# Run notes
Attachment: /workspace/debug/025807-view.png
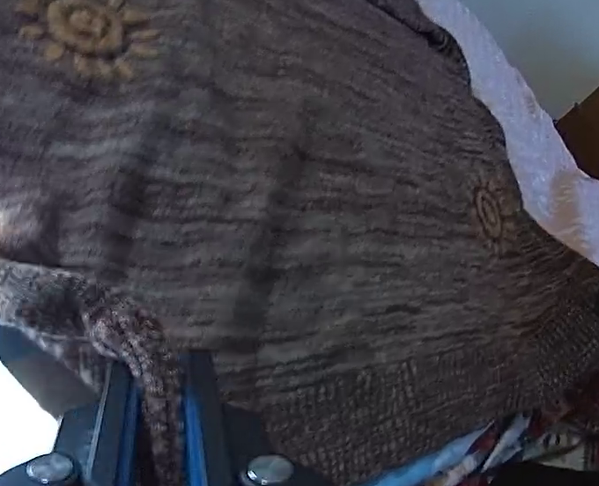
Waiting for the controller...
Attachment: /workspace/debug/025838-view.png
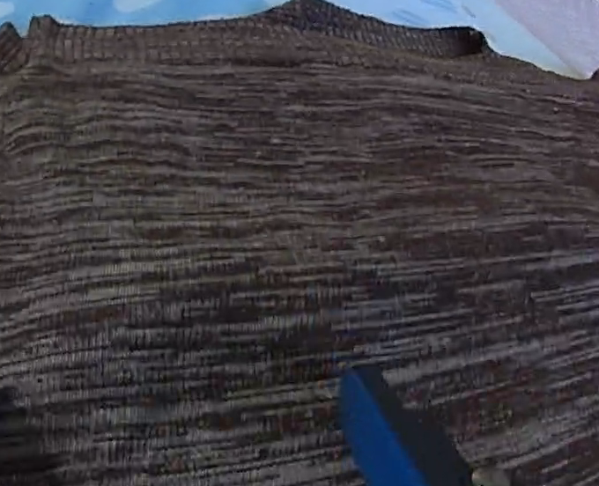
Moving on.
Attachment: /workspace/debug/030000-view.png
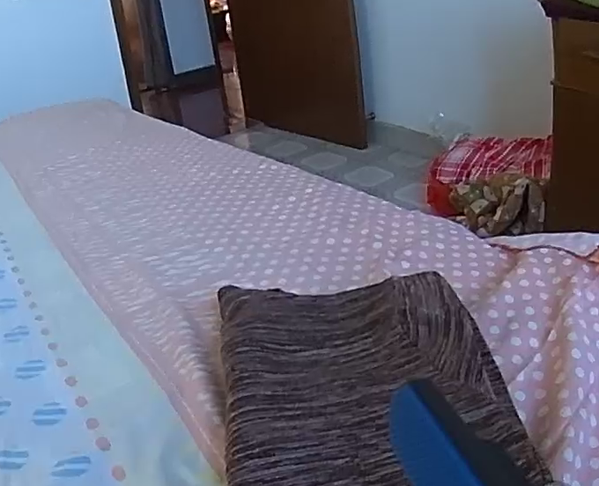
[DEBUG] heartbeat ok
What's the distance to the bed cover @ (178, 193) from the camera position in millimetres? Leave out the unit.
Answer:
805
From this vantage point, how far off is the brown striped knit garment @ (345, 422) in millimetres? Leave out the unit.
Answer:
339
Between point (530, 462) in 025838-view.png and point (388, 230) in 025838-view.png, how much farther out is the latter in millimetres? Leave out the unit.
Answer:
36
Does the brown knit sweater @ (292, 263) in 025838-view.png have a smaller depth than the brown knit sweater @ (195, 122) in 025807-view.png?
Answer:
yes
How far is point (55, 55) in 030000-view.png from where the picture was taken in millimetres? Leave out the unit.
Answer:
2225
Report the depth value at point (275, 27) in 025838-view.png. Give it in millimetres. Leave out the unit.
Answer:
249
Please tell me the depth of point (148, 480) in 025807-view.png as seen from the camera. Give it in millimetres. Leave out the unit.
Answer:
98
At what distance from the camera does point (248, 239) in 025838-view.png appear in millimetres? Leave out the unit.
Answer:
150
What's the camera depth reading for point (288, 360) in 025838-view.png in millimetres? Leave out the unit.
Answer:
132
